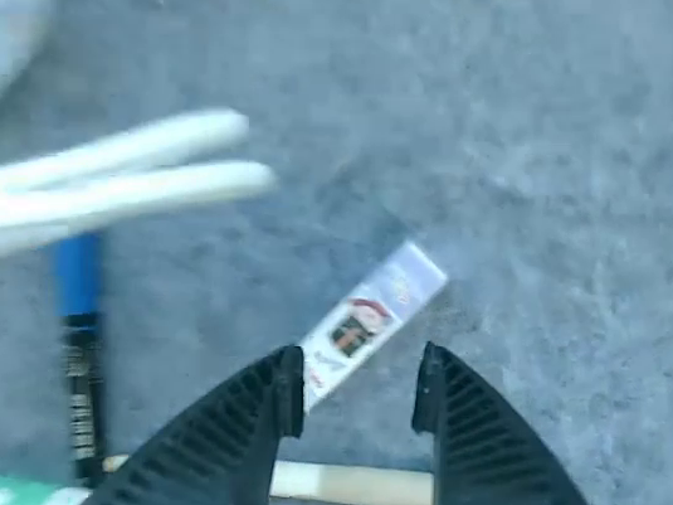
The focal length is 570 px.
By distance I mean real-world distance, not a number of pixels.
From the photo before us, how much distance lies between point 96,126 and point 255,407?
14.0 centimetres

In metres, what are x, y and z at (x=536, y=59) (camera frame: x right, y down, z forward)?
(0.056, -0.054, 0.159)

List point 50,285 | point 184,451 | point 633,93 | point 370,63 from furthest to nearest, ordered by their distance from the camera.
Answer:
point 50,285, point 370,63, point 633,93, point 184,451

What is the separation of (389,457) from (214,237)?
9.0 centimetres

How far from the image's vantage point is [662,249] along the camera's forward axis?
151mm

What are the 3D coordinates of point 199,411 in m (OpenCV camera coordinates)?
(-0.025, 0.029, 0.103)

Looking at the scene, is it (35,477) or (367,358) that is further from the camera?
(35,477)

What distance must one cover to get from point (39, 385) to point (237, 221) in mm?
102

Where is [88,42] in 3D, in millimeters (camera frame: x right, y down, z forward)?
(-88, -75, 204)

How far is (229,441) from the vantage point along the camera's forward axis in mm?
96

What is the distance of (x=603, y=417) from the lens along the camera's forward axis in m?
0.157

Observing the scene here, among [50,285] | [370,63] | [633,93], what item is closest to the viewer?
[633,93]

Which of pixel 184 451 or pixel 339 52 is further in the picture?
pixel 339 52

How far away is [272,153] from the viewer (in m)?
0.182

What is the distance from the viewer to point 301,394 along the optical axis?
11.7cm

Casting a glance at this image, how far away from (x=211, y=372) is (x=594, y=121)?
0.141 metres

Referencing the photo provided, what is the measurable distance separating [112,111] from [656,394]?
193 mm

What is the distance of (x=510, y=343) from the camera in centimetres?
16.3

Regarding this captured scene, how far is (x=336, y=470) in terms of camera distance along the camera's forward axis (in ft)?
0.566

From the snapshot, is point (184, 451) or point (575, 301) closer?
point (184, 451)

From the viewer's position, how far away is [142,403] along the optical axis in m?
0.200

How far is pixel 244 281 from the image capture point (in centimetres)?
18.6

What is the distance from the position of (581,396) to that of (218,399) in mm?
106
